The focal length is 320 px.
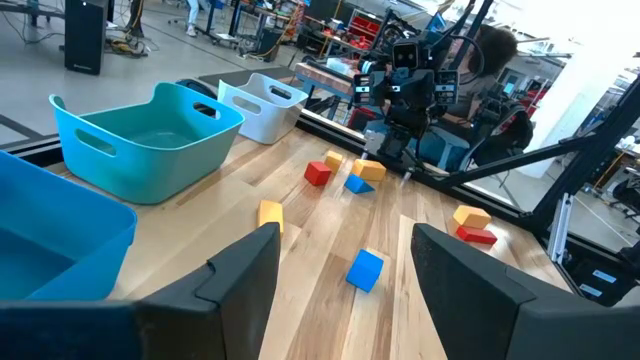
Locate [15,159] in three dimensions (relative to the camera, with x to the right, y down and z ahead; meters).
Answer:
(-0.236, -0.018, 0.247)

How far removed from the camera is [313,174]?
53.7 cm

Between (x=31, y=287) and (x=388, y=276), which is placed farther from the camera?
(x=388, y=276)

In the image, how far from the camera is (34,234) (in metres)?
0.267

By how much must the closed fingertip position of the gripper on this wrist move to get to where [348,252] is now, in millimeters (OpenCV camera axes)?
(23, 69, 303)

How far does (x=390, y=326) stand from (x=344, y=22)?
4209mm

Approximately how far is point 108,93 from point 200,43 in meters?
2.664

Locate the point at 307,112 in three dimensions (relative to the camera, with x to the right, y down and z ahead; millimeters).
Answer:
(-38, -179, 824)

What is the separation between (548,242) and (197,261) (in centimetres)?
71.8

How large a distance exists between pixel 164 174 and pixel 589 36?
4.779m

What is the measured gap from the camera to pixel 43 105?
208.1 cm

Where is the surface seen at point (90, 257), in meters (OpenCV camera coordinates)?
(-0.138, 0.044, 0.191)

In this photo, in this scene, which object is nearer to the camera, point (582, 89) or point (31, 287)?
point (31, 287)

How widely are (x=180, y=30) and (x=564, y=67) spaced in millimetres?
5357

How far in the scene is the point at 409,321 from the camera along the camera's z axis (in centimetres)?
34.5

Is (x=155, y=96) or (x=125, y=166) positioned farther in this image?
(x=155, y=96)

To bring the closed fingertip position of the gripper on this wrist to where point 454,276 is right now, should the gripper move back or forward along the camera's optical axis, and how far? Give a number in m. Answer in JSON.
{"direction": "back", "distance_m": 0.030}

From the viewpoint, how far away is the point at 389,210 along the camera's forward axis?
559 millimetres

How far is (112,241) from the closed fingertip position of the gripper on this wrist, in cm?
17.1

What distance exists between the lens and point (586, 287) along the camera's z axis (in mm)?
732

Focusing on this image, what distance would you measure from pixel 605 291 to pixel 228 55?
4943 millimetres

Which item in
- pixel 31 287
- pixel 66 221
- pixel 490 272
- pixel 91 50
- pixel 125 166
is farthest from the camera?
pixel 91 50

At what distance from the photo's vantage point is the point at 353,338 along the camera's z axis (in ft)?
0.980

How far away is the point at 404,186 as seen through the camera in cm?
68.0

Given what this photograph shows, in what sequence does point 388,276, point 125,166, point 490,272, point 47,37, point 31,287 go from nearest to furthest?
point 490,272 → point 31,287 → point 125,166 → point 388,276 → point 47,37

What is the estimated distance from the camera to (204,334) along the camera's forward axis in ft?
0.171

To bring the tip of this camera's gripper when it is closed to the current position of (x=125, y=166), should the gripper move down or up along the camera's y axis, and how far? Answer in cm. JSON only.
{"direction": "up", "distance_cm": 3.5}
